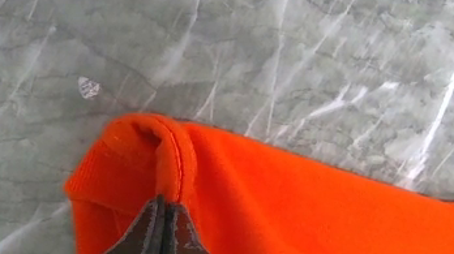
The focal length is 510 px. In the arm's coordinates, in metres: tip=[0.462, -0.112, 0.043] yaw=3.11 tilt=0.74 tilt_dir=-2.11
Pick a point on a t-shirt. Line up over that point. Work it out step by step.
T-shirt: pixel (322, 229)
Where the gripper would land: (146, 193)
Error right in the picture ≈ 0.074 m
Error up in the picture ≈ -0.026 m
Picture right, in the arm's axes = (cos(yaw), sin(yaw)) = (cos(3.11), sin(3.11)) = (-1.000, 0.032)
Picture up, in the arm's axes = (-sin(yaw), cos(yaw)) = (-0.032, -1.000)
Move = error right × picture right + error up × picture up = 0.074 × (-1.000, 0.032) + (-0.026) × (-0.032, -1.000) = (-0.073, 0.028) m
Target = tip + move = (0.462, -0.112) + (-0.073, 0.028) = (0.389, -0.084) m
Length of the move = √((-0.073)² + 0.028²) = 0.078 m
Already lined up (within 0.02 m)? 0.078 ≥ 0.02, so no
